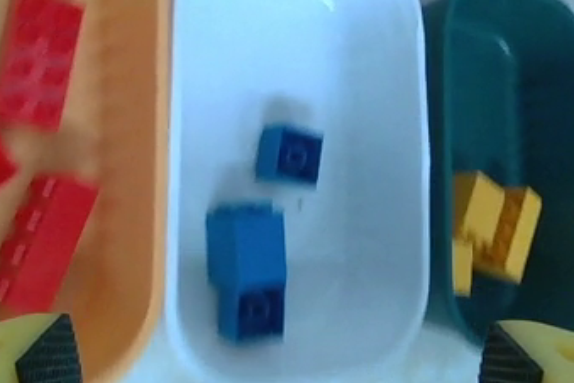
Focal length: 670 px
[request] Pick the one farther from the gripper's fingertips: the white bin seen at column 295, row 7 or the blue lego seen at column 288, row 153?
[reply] The white bin.
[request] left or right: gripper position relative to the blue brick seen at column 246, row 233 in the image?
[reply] Right.
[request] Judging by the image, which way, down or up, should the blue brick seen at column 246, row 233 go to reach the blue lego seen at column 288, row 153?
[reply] Up.
